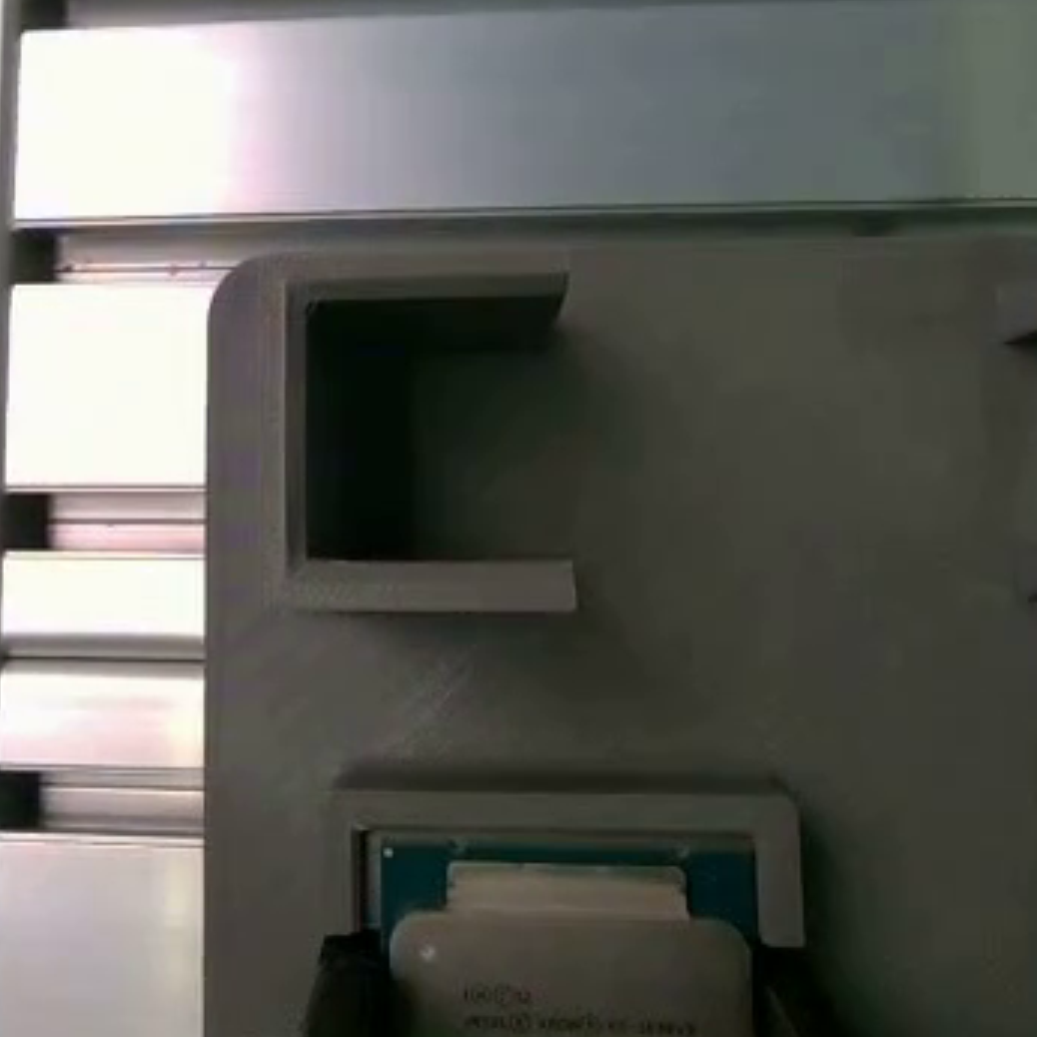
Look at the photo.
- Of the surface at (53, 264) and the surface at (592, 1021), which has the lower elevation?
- the surface at (53, 264)
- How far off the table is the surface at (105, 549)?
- 0.0 inches
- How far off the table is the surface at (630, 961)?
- 1.6 inches
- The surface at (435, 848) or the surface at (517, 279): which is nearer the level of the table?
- the surface at (435, 848)
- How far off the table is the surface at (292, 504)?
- 1.8 inches
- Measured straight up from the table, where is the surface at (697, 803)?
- 0.7 inches
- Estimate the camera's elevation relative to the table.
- 6.7 inches
